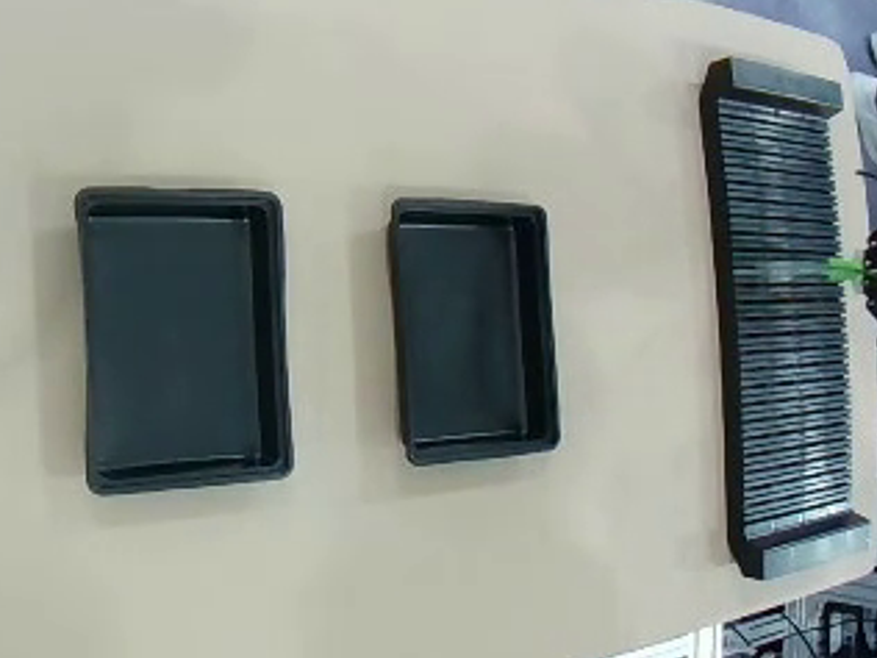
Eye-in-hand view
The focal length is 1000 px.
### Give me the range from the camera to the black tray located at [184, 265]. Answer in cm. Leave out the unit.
65.0

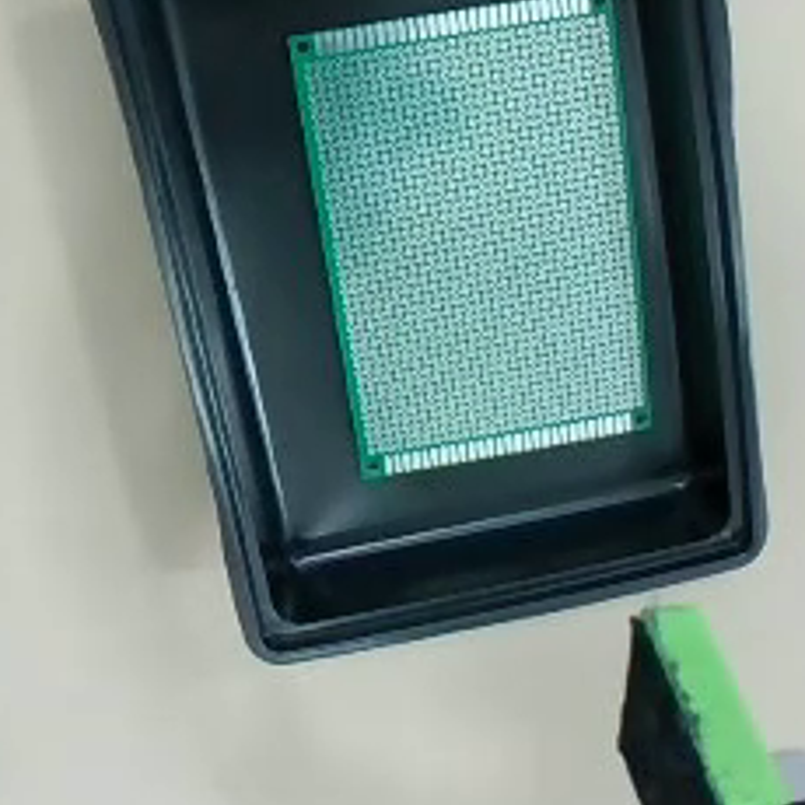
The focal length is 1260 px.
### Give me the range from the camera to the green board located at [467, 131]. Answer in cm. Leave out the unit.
30.4

